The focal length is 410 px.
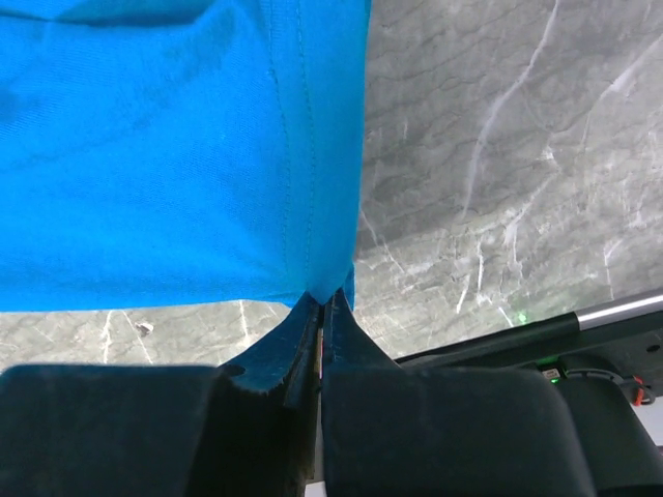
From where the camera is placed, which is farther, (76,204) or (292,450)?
(76,204)

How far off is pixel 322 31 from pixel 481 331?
0.154 meters

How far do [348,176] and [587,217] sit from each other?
0.097 m

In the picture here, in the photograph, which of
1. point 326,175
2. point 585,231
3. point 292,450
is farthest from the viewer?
point 585,231

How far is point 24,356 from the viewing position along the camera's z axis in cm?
19.8

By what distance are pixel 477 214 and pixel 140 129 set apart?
0.397ft

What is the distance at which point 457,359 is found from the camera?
21.2 centimetres

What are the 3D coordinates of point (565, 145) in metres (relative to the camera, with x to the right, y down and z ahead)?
(0.077, -0.034, 0.138)

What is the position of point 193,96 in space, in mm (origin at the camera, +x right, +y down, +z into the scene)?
(-44, -45, 121)

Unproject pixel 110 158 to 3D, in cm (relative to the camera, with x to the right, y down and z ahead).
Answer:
(-7.5, -2.9, 13.3)

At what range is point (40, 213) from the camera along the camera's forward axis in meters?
0.144

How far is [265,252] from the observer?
0.156 meters

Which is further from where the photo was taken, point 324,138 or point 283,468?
point 324,138

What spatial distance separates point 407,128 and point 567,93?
50mm

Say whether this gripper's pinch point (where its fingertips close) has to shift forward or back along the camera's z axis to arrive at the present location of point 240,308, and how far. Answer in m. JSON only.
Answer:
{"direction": "forward", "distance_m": 0.033}

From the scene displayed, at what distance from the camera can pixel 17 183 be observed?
13.7 cm

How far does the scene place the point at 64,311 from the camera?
17.9 cm

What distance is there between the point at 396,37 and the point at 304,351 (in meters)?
0.089

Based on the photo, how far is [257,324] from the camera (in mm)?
190

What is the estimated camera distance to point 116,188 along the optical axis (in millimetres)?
139

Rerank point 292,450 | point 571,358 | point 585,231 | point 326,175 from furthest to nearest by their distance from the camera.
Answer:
1. point 571,358
2. point 585,231
3. point 326,175
4. point 292,450

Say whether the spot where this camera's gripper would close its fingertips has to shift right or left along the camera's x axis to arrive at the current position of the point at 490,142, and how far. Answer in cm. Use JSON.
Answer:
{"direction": "right", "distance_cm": 5.6}

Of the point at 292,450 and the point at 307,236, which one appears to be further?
the point at 307,236

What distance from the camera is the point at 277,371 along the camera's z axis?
0.075m

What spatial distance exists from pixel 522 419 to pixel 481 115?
11.7 cm

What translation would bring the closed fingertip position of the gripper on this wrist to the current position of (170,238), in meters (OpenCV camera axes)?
(-0.058, -0.021, 0.003)

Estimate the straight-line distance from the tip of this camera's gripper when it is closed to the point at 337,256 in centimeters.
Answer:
1.7
